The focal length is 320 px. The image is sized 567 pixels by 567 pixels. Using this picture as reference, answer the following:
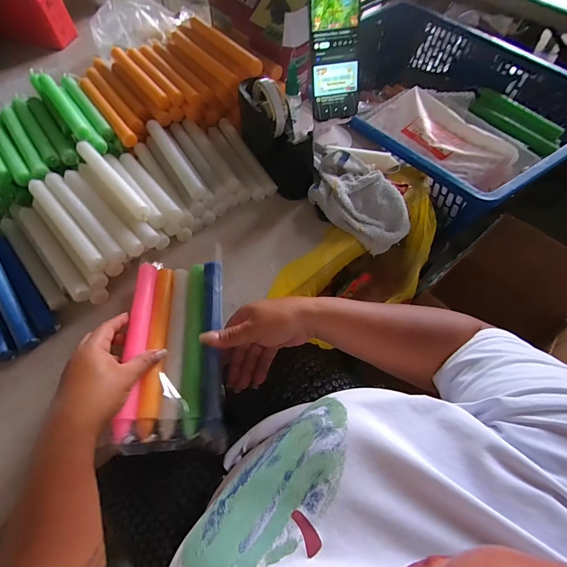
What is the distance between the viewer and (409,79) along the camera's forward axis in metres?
0.890

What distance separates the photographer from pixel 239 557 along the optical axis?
0.697 feet

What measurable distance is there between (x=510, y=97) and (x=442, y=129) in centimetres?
24.1

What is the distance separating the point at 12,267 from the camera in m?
0.436

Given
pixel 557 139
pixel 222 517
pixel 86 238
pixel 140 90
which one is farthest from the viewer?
pixel 557 139

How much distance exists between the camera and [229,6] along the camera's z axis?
2.064 ft

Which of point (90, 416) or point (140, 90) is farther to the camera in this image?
point (140, 90)

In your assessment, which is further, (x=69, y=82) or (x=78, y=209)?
(x=69, y=82)

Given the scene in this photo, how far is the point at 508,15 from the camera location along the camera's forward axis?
4.581 feet

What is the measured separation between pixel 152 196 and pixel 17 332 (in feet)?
0.781

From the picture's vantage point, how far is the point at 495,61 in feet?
2.408

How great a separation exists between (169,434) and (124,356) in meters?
0.100

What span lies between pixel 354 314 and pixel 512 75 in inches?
29.59

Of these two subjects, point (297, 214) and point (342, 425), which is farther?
point (297, 214)

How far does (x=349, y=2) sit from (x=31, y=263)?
57.0 centimetres

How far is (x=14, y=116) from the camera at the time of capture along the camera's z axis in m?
0.554

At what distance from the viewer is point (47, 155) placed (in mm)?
493

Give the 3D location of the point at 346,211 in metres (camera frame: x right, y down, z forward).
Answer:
(0.093, -0.106, 0.475)

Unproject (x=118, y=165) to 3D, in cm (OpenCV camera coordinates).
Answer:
(-26.3, -18.8, 51.5)

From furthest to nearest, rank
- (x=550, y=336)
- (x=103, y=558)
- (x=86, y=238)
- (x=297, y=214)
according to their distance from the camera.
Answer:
(x=550, y=336)
(x=297, y=214)
(x=86, y=238)
(x=103, y=558)

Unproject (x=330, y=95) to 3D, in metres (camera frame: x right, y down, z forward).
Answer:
(0.074, -0.297, 0.510)

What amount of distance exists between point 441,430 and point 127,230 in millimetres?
414

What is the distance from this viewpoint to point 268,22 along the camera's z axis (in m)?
0.573
